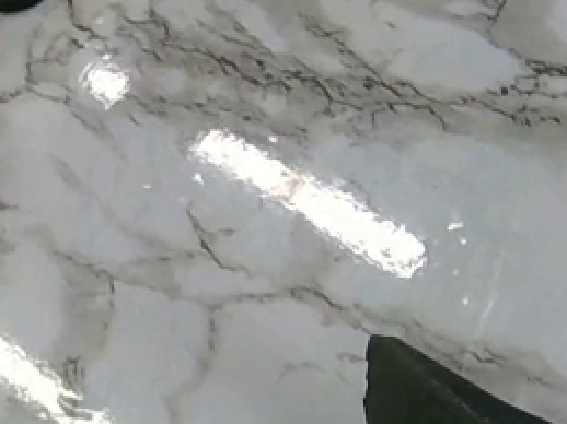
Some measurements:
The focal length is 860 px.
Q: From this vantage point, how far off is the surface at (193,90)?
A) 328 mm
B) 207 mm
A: A
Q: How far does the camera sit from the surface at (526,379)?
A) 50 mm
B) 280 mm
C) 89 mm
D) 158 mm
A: B
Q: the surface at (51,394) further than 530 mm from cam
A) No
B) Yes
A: A
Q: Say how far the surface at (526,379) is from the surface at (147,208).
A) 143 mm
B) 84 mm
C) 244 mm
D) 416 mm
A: A
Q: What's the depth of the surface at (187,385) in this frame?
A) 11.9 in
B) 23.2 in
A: A
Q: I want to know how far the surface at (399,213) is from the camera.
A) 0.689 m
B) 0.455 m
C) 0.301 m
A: C
